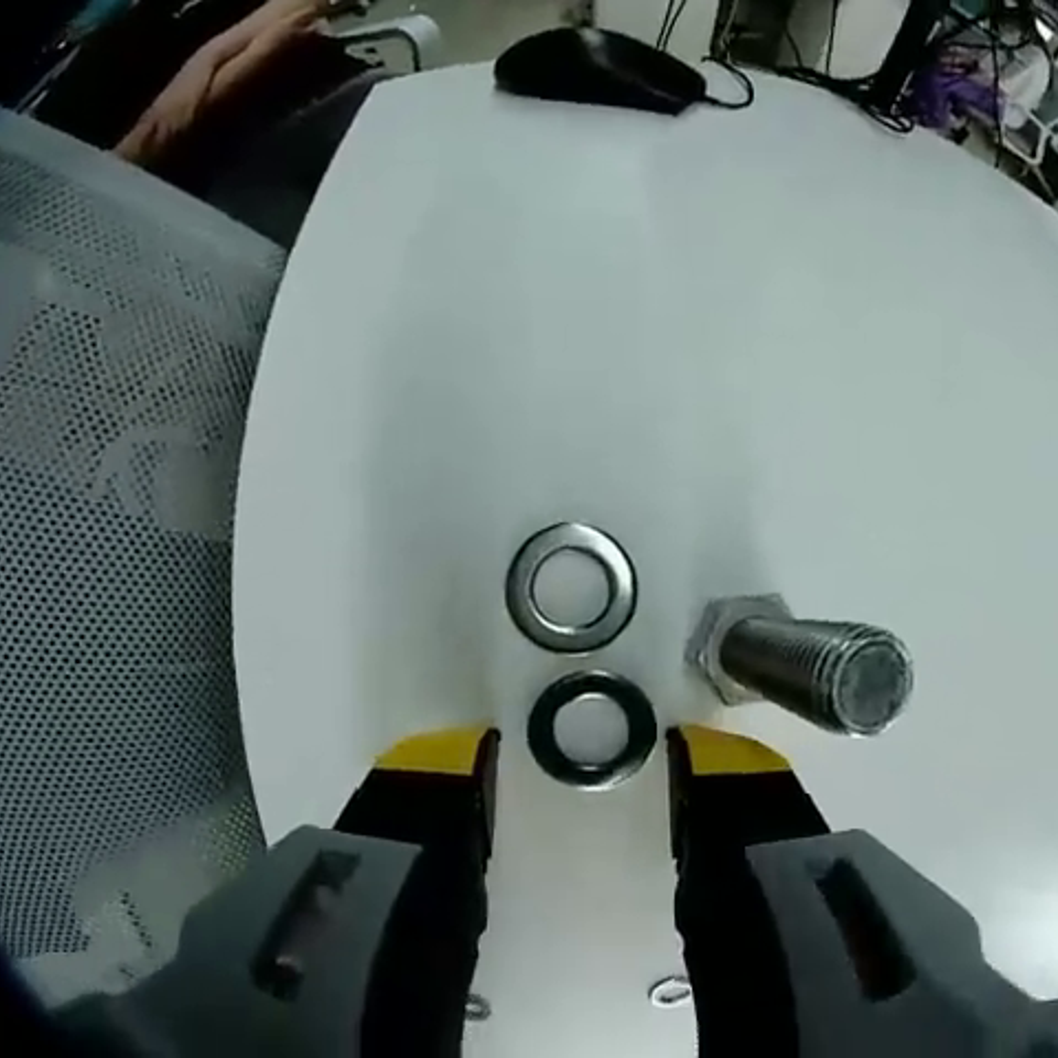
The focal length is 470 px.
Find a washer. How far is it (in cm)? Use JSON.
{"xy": [580, 538], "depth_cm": 13.1}
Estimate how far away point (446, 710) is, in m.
0.125
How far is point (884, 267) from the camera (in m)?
0.147
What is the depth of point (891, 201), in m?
0.155
